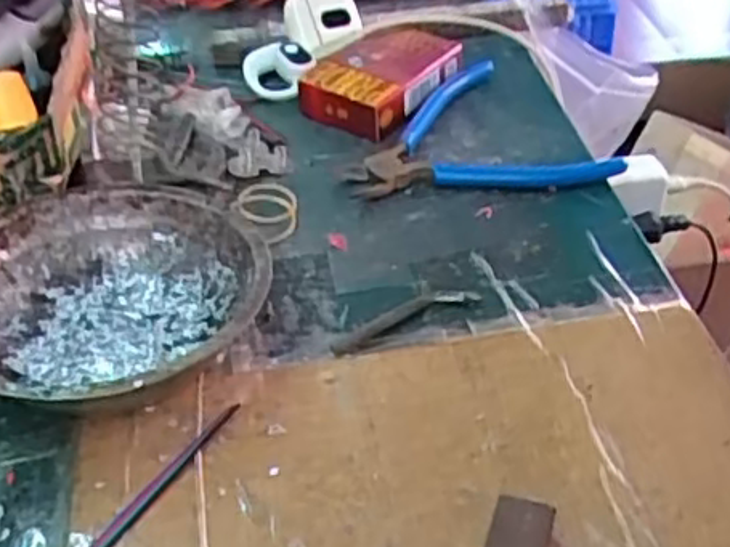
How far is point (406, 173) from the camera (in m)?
0.51
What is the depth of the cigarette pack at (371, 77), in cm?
54.1
